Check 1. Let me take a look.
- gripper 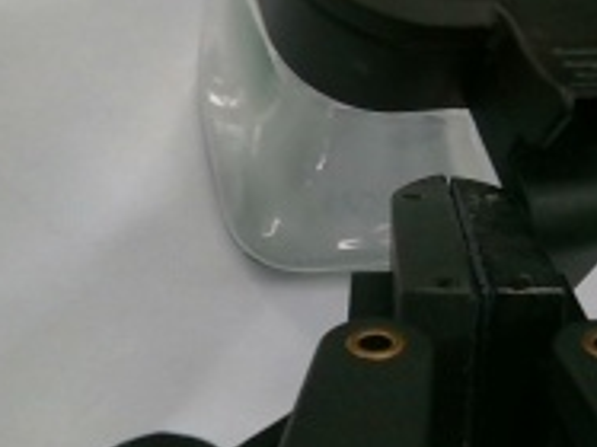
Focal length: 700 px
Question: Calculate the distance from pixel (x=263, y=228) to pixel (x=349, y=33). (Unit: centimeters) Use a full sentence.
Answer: As the crow flies, pixel (x=263, y=228) to pixel (x=349, y=33) is 7.4 cm.

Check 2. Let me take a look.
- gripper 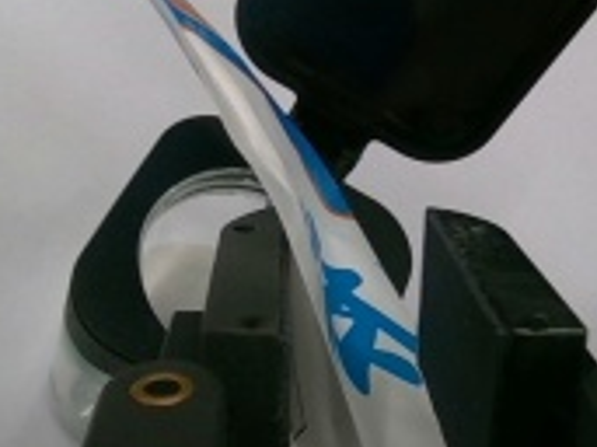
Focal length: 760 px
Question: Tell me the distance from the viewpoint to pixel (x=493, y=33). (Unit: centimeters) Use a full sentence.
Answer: Pixel (x=493, y=33) lies at roughly 17.8 cm from the camera.

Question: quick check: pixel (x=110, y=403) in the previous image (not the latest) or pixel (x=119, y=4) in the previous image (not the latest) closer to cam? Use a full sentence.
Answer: Pixel (x=110, y=403) in the previous image (not the latest) and pixel (x=119, y=4) in the previous image (not the latest) differ in depth, and the closer of them is pixel (x=110, y=403) in the previous image (not the latest).

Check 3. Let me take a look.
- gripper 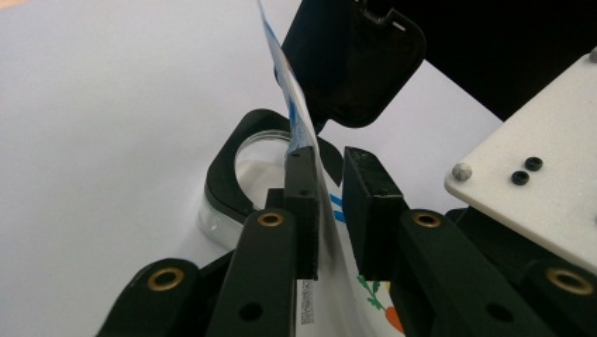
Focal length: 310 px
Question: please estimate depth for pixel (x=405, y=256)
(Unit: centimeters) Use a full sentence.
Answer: The camera is separated from pixel (x=405, y=256) by 7.4 cm.

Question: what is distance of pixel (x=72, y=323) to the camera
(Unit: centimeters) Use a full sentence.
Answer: The distance from the camera to pixel (x=72, y=323) comes out to 18.1 cm.

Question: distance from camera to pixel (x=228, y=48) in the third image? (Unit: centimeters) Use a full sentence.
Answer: Along the camera's viewing axis, pixel (x=228, y=48) in the third image is 32.3 cm out.

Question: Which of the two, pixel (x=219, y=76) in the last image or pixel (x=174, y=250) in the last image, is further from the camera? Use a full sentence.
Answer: Of the pair pixel (x=219, y=76) in the last image and pixel (x=174, y=250) in the last image, the one farther out is pixel (x=219, y=76) in the last image.

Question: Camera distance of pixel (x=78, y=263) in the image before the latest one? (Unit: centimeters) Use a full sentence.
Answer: The range from the camera to pixel (x=78, y=263) in the image before the latest one is 16.7 cm.

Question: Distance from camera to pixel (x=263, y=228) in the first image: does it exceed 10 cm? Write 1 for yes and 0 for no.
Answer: 1

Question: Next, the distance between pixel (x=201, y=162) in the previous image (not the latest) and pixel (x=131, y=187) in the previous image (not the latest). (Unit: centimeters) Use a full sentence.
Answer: Taking depth into account, pixel (x=201, y=162) in the previous image (not the latest) and pixel (x=131, y=187) in the previous image (not the latest) are 2.0 cm apart.

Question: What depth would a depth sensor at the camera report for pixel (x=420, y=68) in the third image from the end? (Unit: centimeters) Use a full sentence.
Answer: Pixel (x=420, y=68) in the third image from the end has a depth from the camera of 9.2 cm.

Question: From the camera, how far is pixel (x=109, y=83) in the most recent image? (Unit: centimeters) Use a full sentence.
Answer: In camera coordinates, pixel (x=109, y=83) in the most recent image has a depth of 25.9 cm.

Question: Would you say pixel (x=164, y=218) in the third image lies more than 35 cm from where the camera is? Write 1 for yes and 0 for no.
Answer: 0

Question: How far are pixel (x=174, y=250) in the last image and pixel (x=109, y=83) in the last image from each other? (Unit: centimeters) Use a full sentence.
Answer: The actual distance between pixel (x=174, y=250) in the last image and pixel (x=109, y=83) in the last image is close to 15.6 cm.

